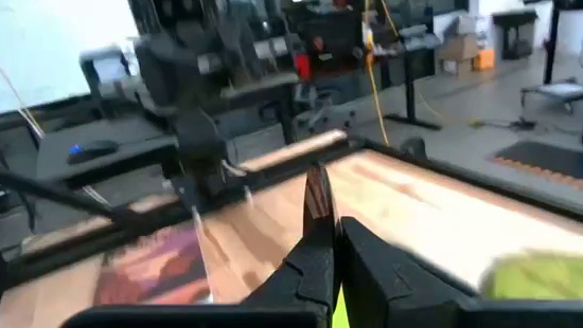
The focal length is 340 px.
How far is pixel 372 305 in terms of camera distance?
0.066m

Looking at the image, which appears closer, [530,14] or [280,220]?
[280,220]

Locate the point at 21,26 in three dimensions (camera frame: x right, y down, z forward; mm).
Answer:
(-2000, -1017, 2630)

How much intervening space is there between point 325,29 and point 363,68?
45.3cm

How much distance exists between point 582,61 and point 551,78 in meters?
0.502

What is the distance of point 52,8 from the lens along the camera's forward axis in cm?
267.7

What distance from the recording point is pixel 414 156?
70.7 centimetres

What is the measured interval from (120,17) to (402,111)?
3.015 metres

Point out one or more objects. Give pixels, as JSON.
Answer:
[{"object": "slim dark length", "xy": [318, 208]}]

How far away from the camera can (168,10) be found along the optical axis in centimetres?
33.7

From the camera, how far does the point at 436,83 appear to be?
5092mm

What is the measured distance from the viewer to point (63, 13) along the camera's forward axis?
8.886ft

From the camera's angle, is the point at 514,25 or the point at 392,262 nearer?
the point at 392,262

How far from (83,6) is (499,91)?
441.3 cm

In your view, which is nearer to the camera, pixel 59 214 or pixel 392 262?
pixel 392 262

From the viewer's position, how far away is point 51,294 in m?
0.517

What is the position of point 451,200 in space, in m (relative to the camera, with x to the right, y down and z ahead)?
(0.264, 0.061, 0.555)

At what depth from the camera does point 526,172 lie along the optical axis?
232.6 cm
